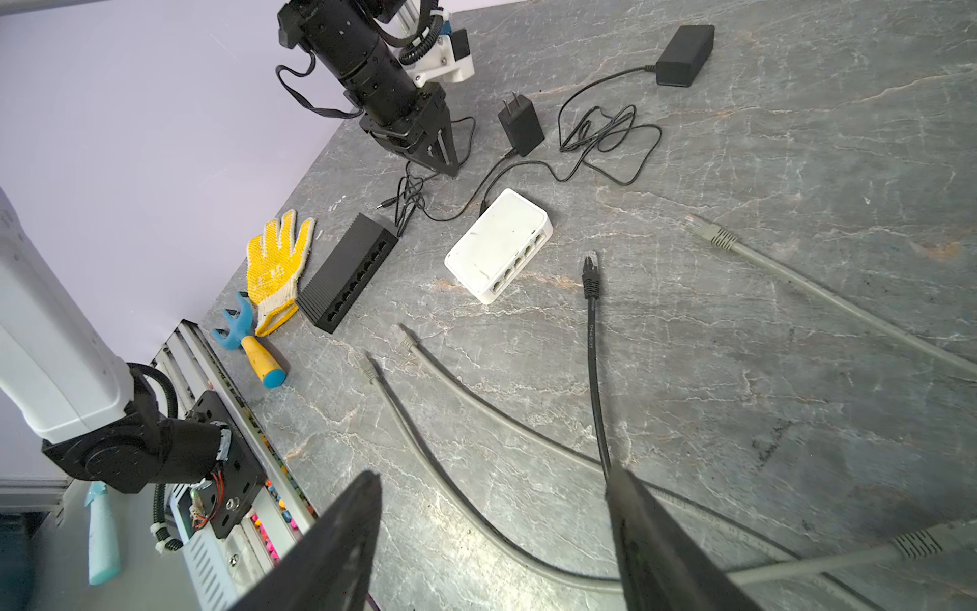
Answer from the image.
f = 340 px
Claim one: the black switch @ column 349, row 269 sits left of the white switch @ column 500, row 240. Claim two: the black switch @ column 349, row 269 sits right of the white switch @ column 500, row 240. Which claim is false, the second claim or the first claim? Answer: the second claim
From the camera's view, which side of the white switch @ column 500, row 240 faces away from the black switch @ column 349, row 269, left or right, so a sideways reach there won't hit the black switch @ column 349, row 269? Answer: right
